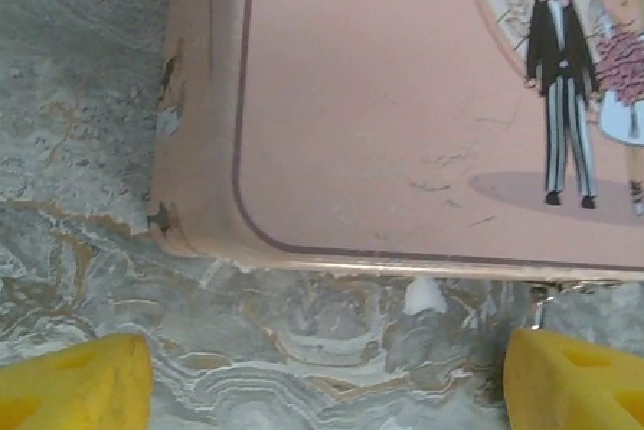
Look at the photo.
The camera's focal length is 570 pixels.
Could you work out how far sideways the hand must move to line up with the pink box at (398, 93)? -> Should be 1.7 cm to the right.
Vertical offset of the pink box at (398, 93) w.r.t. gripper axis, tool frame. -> You need 2.6 cm up.
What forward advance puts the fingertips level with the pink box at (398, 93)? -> 6.0 cm or so.
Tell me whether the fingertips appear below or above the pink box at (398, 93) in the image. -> The fingertips appear below the pink box at (398, 93) in the image.
